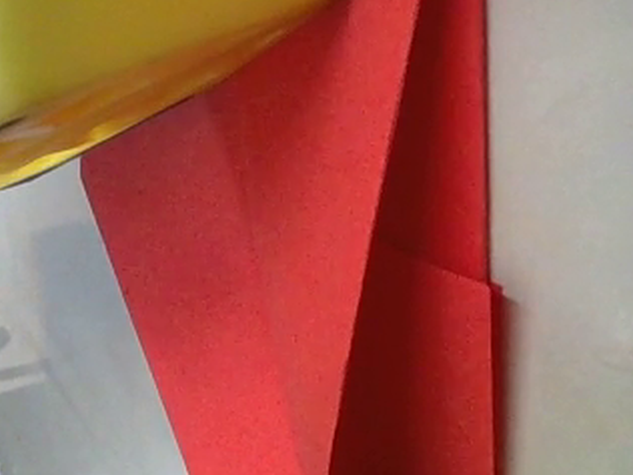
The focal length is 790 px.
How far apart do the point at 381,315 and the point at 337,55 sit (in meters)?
0.028

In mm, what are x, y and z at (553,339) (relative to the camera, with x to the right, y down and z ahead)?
(21, 9, 69)

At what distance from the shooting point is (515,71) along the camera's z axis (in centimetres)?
6.8

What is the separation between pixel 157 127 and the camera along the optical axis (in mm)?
122

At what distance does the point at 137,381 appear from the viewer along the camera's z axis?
16.8 centimetres

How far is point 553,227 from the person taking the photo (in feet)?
0.220

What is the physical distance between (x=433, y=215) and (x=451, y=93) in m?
0.012

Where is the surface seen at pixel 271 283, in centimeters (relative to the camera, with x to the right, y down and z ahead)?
(-0.6, 0.6, 10.2)

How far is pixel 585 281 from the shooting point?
65mm

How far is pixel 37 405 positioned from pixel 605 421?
0.236 m

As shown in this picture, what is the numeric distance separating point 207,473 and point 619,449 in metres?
0.086

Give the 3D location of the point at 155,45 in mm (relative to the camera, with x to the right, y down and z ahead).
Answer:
(-14, -17, 68)

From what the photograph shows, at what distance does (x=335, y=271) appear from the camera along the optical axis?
3.52 inches

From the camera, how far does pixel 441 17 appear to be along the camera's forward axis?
2.85 inches

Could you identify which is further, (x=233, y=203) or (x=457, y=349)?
(x=233, y=203)

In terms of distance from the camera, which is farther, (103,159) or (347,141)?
(103,159)

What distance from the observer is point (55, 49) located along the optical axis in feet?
0.209

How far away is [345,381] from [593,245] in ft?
0.123

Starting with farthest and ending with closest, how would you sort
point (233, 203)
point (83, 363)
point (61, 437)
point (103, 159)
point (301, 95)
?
1. point (61, 437)
2. point (83, 363)
3. point (103, 159)
4. point (233, 203)
5. point (301, 95)

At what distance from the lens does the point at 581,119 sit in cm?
6.3

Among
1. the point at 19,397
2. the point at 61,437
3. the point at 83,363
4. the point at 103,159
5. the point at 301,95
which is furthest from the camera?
the point at 19,397

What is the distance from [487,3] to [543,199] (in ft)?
0.059

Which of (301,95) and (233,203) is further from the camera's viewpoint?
(233,203)
